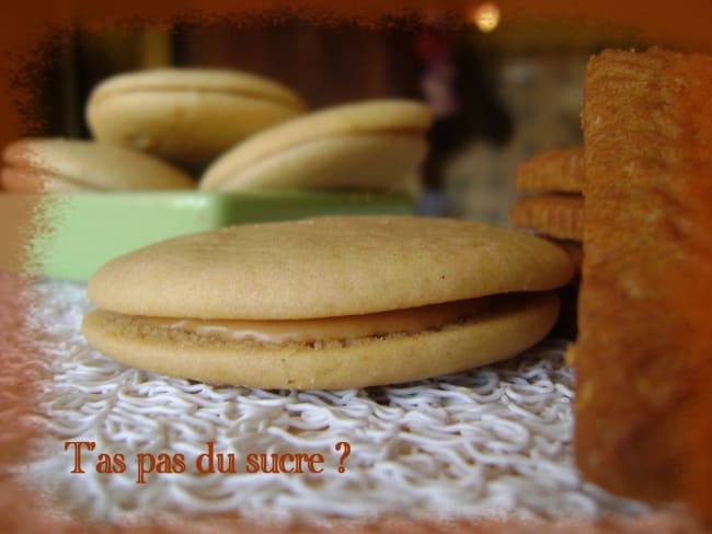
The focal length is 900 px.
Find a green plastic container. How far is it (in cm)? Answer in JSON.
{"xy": [170, 217], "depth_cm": 17.8}
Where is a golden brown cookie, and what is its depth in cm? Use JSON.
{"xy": [326, 302], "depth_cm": 11.4}
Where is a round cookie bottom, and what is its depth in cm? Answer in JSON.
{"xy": [329, 357], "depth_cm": 11.4}
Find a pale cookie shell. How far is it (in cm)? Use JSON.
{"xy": [328, 269], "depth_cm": 11.6}
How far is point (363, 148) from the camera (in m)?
0.196
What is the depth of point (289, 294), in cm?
11.4
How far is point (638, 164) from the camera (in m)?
0.110
